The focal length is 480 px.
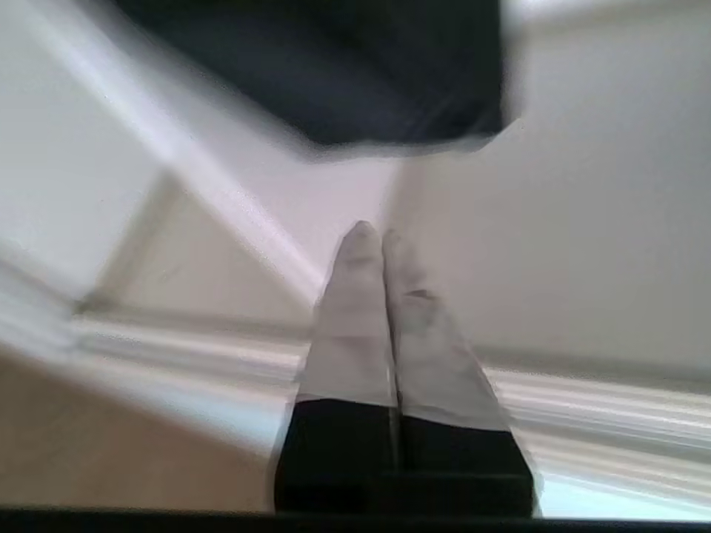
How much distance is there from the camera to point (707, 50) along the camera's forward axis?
54.7 cm

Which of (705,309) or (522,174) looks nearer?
(705,309)

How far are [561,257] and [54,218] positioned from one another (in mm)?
655

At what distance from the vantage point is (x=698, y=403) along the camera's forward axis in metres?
0.337

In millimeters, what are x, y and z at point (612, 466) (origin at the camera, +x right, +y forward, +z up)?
(193, 364, -150)

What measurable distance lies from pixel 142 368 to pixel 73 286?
0.165 m

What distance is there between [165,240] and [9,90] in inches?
12.12

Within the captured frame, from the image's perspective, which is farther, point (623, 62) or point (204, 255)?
point (204, 255)

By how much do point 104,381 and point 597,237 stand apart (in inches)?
26.80

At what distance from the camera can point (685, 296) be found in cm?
39.2

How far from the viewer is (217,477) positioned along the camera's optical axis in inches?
39.88

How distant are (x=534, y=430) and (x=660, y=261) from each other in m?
0.183

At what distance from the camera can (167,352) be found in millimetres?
623

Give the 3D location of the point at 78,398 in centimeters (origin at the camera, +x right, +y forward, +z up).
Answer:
(-44.9, 74.8, -21.5)

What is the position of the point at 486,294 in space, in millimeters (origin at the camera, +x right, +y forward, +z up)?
(129, 480, -28)

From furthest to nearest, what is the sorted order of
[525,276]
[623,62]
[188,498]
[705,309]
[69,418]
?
1. [188,498]
2. [69,418]
3. [623,62]
4. [525,276]
5. [705,309]

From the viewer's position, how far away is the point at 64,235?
667 mm

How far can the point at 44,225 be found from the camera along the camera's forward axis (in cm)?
64.4

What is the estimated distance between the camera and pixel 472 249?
523 millimetres

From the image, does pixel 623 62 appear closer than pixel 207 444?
Yes

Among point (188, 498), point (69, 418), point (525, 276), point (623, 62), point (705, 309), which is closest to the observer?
point (705, 309)

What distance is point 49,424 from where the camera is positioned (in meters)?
0.708

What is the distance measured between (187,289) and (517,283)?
48.5 cm
